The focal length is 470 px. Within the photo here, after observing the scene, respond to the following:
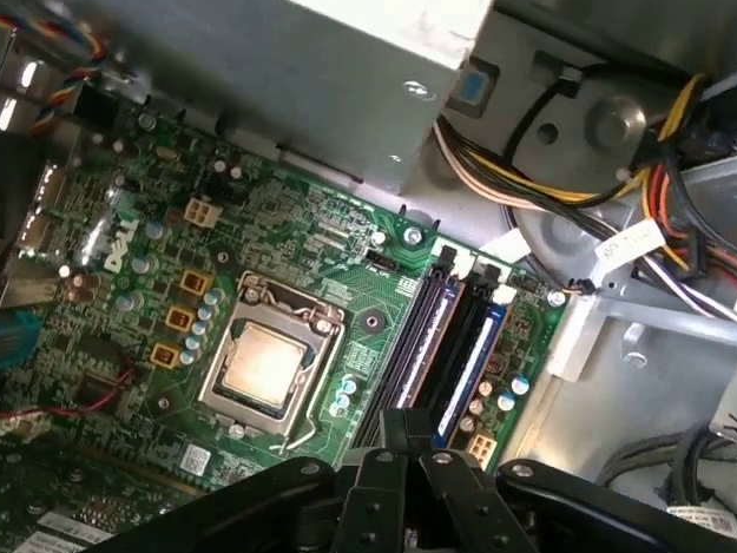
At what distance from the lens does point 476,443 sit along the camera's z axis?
207 millimetres

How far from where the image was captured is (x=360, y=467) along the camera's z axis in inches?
4.31

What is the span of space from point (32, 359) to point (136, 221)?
8.3 centimetres

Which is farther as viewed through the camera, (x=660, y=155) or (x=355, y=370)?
(x=355, y=370)

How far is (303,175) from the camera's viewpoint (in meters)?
0.215

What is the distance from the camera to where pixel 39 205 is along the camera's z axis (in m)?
0.213

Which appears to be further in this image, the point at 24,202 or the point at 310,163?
the point at 310,163

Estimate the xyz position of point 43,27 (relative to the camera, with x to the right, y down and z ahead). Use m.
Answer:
(-0.105, -0.080, 0.149)

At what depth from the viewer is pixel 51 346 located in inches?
8.56

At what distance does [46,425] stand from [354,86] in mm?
223

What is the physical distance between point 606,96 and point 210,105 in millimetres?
182

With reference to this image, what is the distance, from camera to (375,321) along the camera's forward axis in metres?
0.217

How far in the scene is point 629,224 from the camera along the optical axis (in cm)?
21.8

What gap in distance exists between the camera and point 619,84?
0.724 feet

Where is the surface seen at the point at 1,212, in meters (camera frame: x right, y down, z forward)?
(-0.124, -0.022, 0.155)

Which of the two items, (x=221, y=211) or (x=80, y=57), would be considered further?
(x=221, y=211)

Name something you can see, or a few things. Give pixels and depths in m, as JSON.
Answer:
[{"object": "silver processor socket", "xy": [269, 368], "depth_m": 0.212}]

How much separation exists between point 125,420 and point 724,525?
10.67 inches
